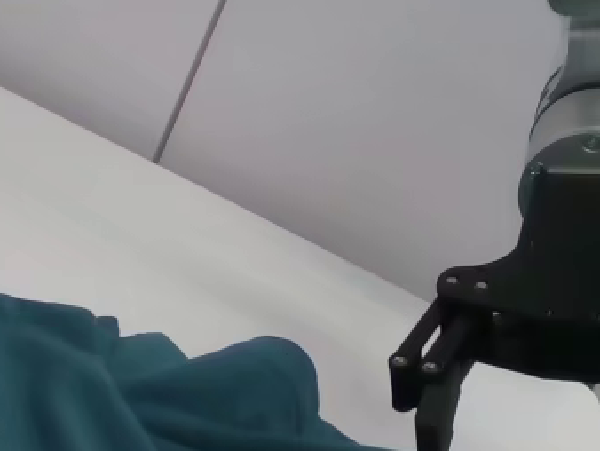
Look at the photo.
### Estimate depth: point (x=251, y=121). I need it in m. A rough figure will do.
0.86 metres.

### What's the straight distance from point (x=446, y=18) over to point (x=114, y=256) (m)? A rough figure will do.
0.33 metres.

### Report the point-to-point distance between point (x=199, y=176) and point (x=260, y=61). I need it in m. A rough figure will do.
0.11 metres.

